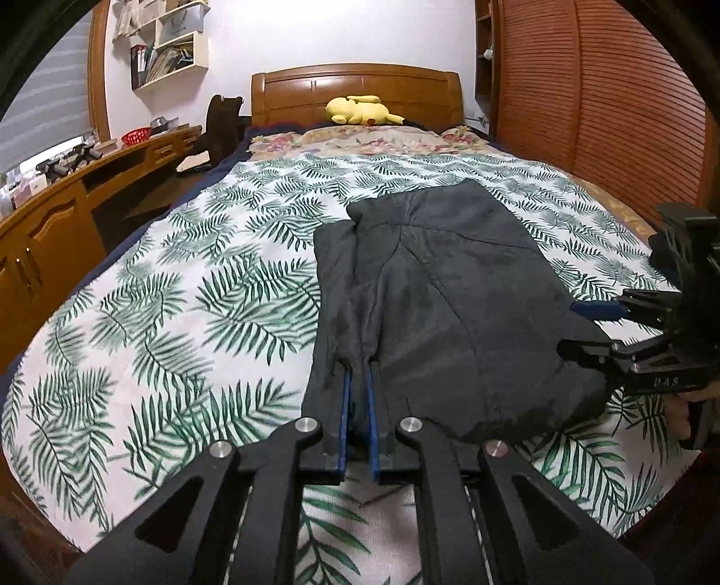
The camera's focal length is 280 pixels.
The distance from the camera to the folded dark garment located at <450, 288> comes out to 18.4 centimetres.
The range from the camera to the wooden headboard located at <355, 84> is 140.6 centimetres.
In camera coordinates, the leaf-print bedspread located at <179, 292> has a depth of 30.6 centimetres.
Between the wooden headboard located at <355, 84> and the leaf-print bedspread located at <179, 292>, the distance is 178.6 centimetres.
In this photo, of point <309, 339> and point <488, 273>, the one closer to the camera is point <488, 273>.
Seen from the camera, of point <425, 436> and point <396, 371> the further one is point <396, 371>.
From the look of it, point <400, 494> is 12.5 centimetres from the camera.
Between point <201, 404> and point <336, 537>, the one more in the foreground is point <336, 537>.
